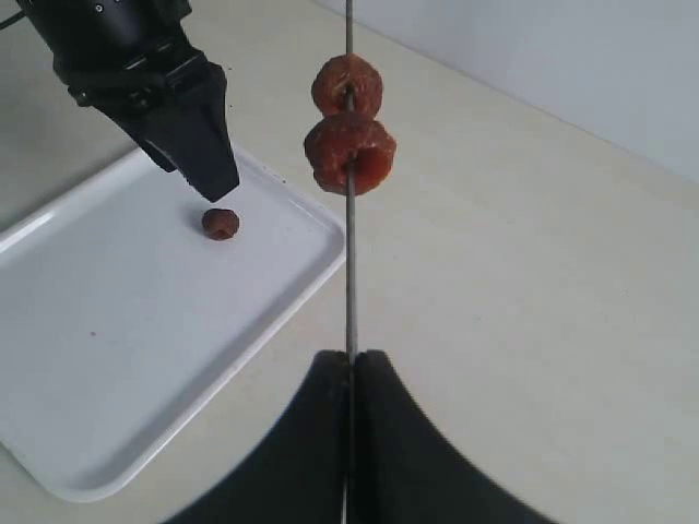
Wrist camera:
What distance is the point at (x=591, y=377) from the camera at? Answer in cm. Around 39.2 centimetres.
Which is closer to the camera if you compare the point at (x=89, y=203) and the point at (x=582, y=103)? That would be the point at (x=89, y=203).
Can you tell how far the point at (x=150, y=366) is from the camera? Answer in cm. Looks like 35.1 centimetres.
